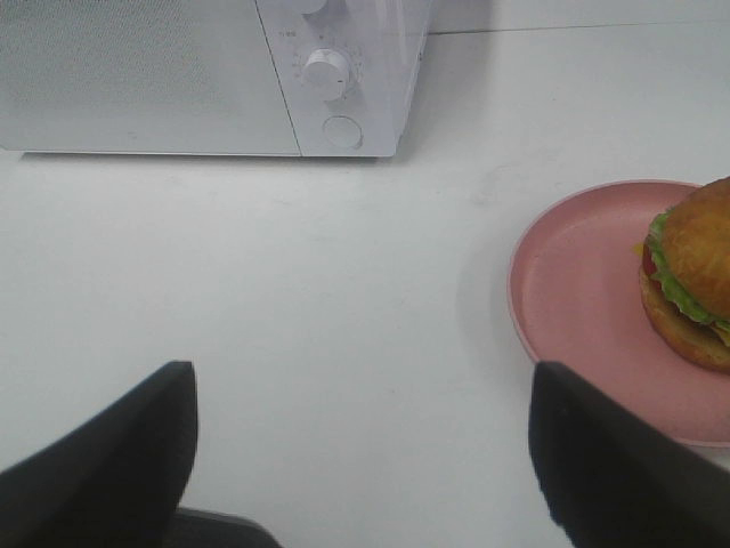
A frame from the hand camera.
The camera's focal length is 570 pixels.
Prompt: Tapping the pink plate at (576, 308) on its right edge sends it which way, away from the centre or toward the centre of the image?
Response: toward the centre

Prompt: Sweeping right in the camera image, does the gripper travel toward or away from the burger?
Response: toward

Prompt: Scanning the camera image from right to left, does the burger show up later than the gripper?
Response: no

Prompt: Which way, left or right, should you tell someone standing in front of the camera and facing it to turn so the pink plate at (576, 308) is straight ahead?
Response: left

